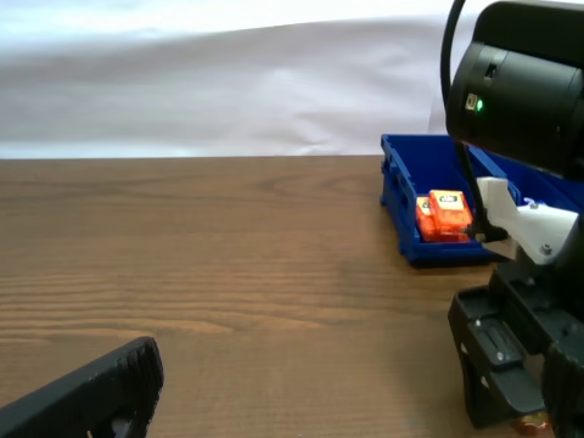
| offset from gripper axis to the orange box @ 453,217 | Right by 9.0 centimetres and down by 9.6 centimetres |
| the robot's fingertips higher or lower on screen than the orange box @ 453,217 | Lower |
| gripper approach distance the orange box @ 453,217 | 28.3 centimetres |
